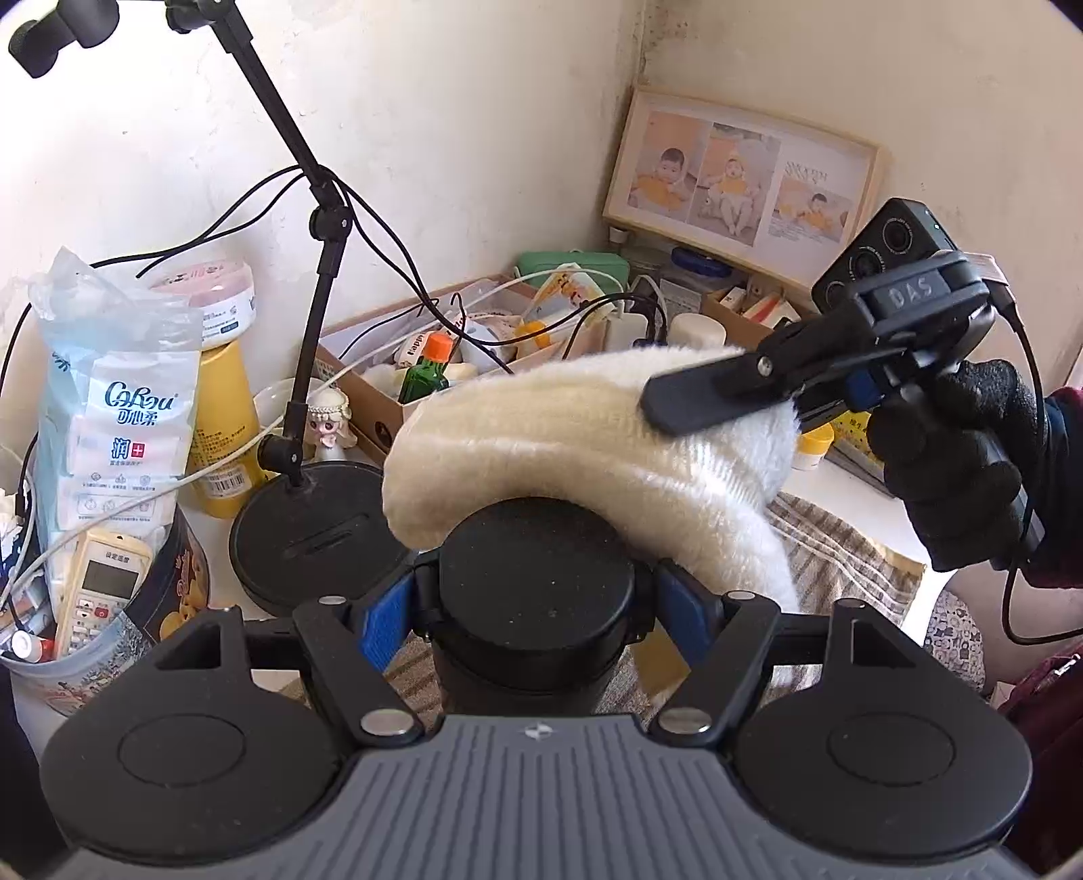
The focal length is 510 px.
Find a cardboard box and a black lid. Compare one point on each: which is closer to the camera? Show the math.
Cardboard box: at (378, 417), depth ≈ 41.9 cm
Black lid: at (535, 575), depth ≈ 12.2 cm
Depths: 12.2 < 41.9
Closer to the camera: black lid
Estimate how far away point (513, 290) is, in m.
0.627
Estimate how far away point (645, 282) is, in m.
0.668
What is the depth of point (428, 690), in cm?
30.2
